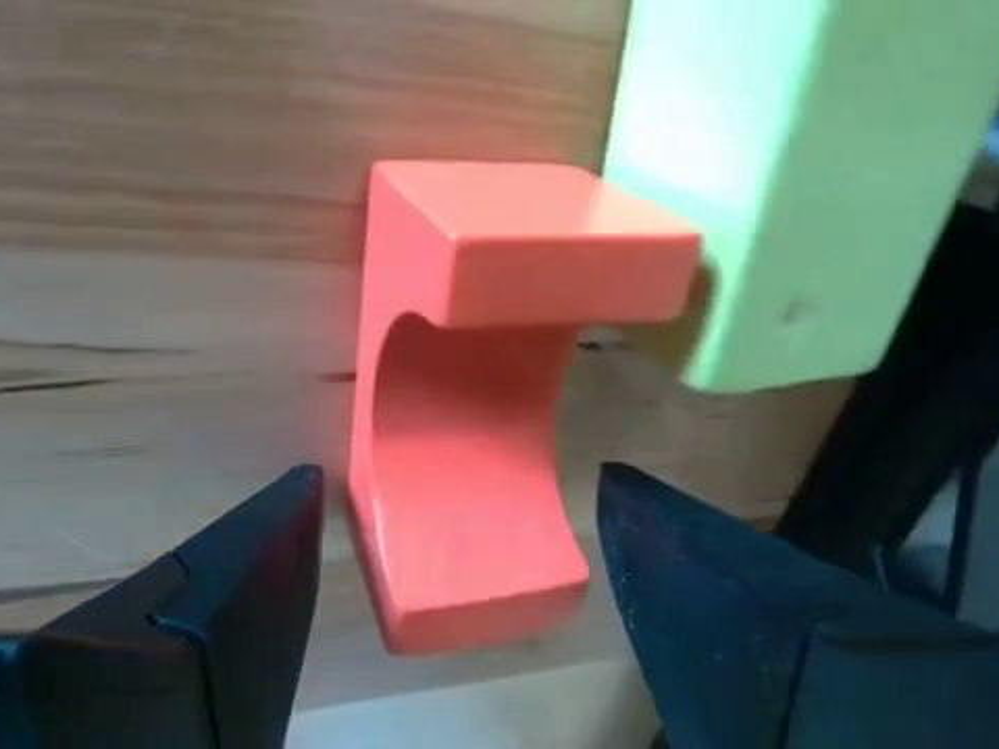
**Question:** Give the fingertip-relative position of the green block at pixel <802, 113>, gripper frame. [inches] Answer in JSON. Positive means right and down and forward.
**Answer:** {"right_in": 1.2, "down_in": -2.2, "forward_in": -0.9}

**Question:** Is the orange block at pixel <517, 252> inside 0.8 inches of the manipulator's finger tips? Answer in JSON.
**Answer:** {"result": false}

